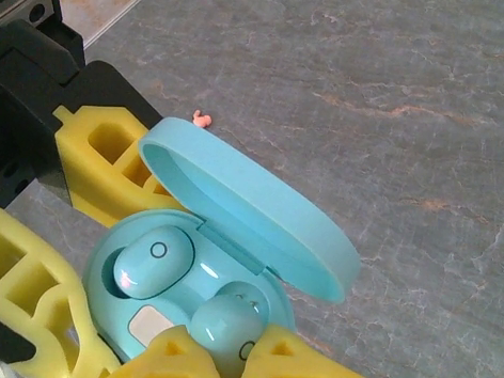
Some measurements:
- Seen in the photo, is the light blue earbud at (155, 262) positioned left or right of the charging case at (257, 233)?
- left
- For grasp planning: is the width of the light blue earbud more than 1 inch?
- no
